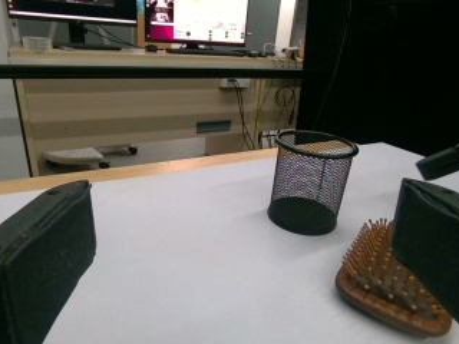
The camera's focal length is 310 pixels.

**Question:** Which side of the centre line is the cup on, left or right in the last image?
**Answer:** Right

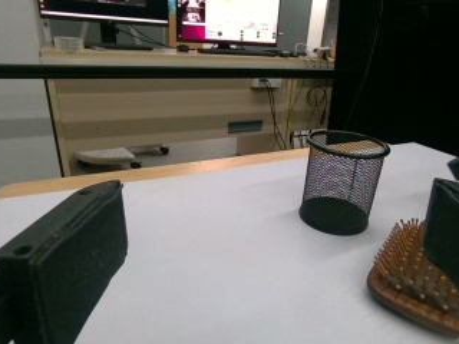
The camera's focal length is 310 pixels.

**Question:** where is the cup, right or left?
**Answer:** Right

